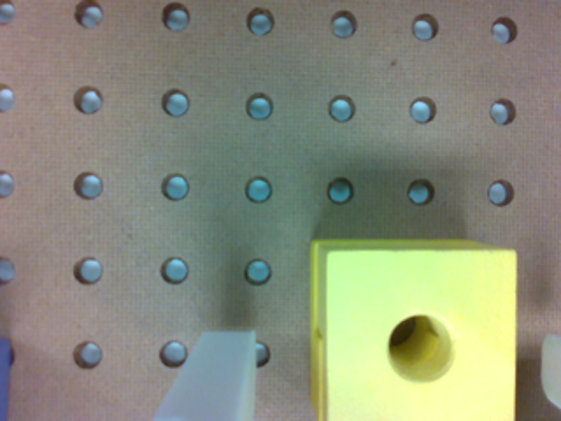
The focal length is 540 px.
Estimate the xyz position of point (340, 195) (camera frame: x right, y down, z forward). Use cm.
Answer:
(1.8, -0.4, 16.4)

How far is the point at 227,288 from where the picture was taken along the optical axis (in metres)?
0.160

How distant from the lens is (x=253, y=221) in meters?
0.160

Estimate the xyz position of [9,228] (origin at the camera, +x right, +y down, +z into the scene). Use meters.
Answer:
(-0.078, 0.006, 0.155)

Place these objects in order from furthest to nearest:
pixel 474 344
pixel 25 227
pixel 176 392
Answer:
pixel 25 227, pixel 474 344, pixel 176 392

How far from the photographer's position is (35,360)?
0.156 meters

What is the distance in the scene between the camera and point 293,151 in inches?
6.32

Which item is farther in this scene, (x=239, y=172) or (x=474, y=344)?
(x=239, y=172)

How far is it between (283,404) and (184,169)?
0.076 metres

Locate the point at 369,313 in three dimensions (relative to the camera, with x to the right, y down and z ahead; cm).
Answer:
(2.1, 2.5, 13.1)

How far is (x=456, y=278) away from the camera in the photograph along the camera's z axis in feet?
0.436

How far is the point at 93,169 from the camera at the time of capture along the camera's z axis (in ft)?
0.514

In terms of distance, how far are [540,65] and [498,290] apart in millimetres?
76

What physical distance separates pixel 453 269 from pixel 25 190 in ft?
0.392

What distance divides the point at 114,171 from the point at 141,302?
0.039m

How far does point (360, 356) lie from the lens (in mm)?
131

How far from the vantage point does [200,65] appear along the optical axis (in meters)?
0.159

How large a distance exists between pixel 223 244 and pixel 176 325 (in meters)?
0.027

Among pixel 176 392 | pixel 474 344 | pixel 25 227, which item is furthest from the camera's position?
pixel 25 227

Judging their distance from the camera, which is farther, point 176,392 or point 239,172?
point 239,172

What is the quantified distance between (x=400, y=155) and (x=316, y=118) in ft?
0.091

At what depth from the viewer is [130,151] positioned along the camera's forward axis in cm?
15.7
